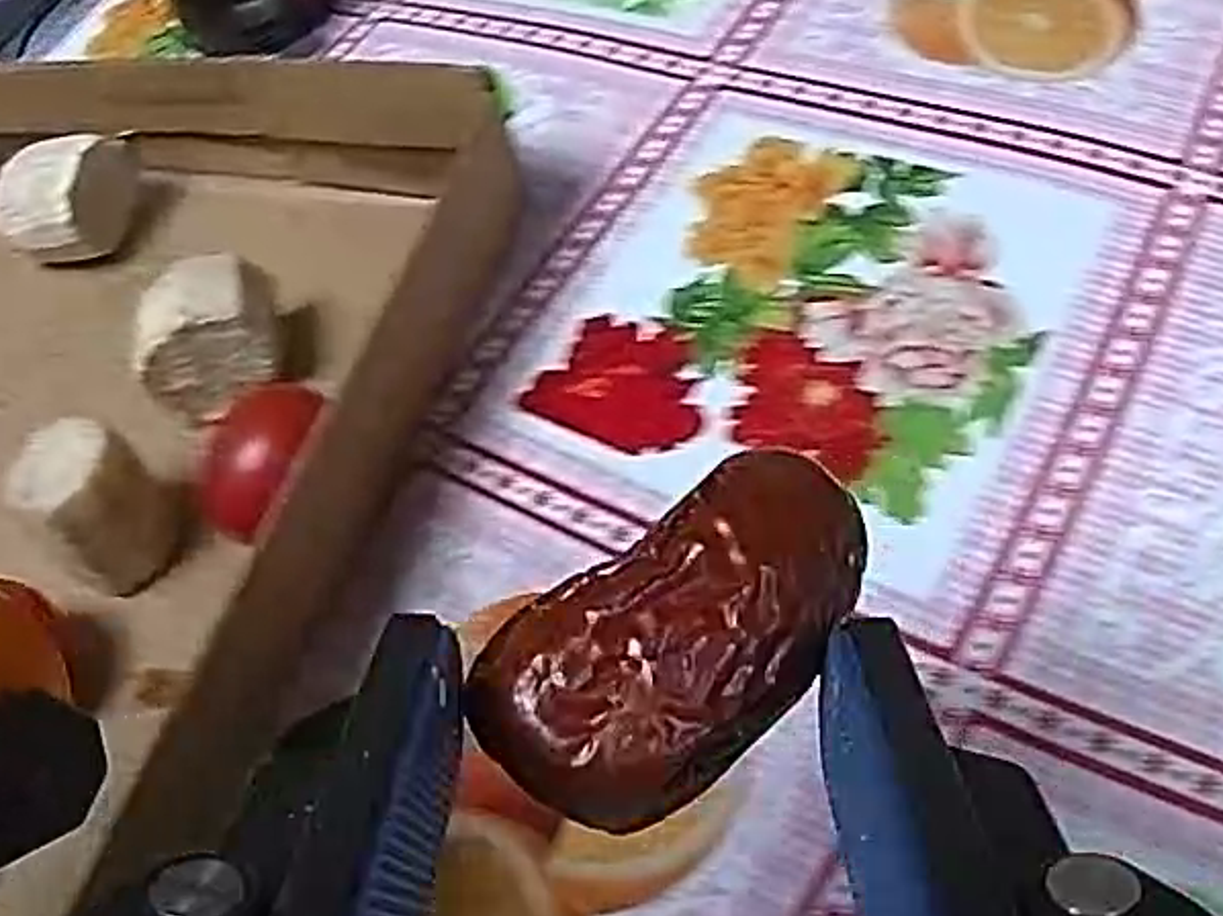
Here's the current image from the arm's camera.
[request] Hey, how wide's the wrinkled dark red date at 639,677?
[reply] 2.2 cm
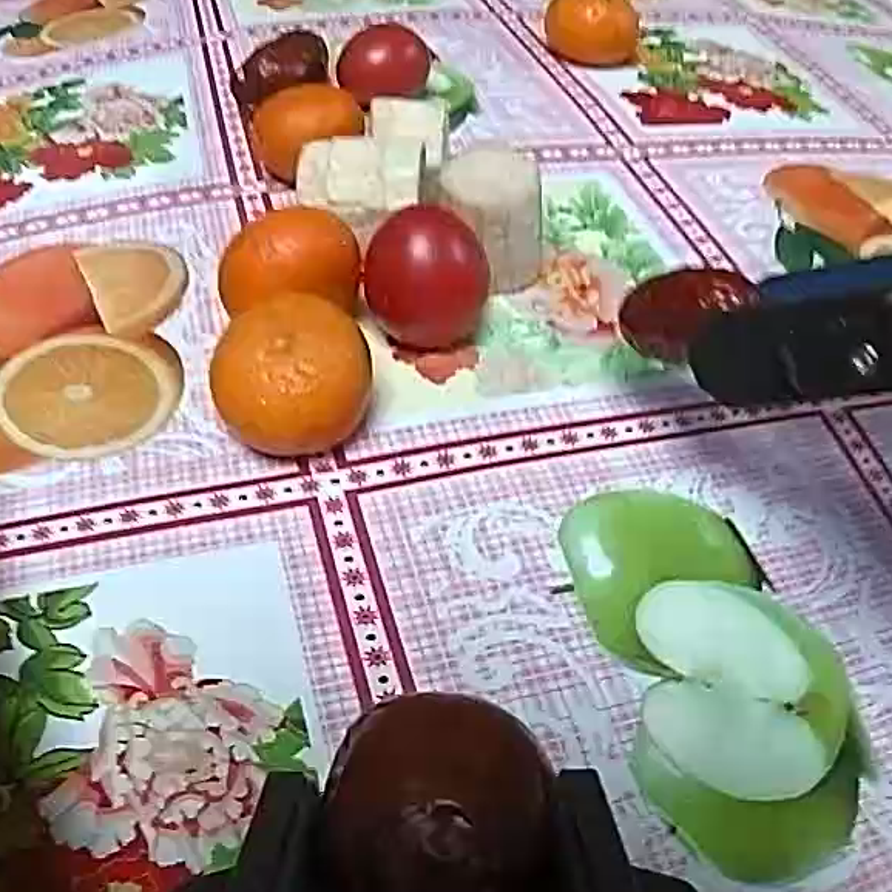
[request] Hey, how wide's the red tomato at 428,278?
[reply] 2.8 cm
